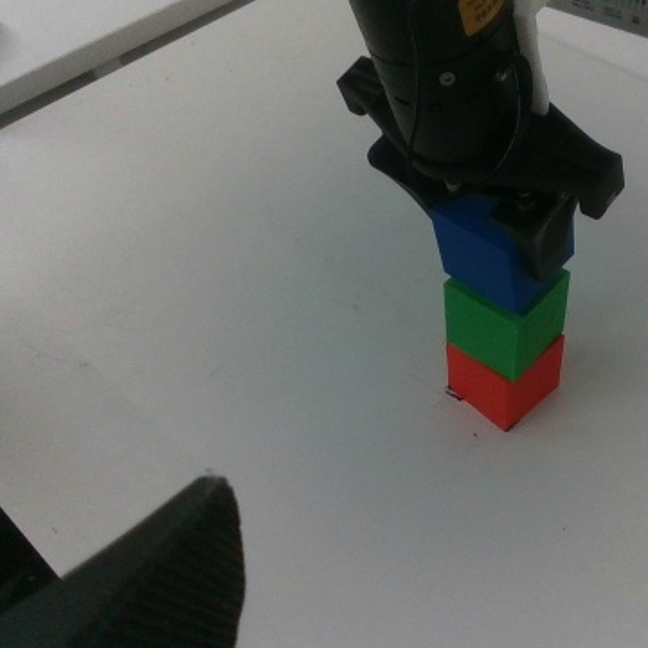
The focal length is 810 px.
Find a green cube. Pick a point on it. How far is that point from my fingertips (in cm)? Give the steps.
Where the fingertips would meet: pixel (490, 539), depth ≈ 11.9 cm
Green cube: pixel (506, 339), depth ≈ 42.7 cm
Ahead = object depth - fingertip depth = 42.7 - 11.9 = 30.8 cm
Right of the fingertips ≈ 2.6 cm
Down from the fingertips ≈ -2.3 cm
Straight-line distance = sqrt(ahead^2 + right^2 + down^2) = sqrt(30.8^2 + 2.6^2 + (-2.3)^2) = 31.0 cm
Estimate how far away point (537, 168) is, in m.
0.32
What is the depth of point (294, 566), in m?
0.44
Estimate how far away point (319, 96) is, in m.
0.70
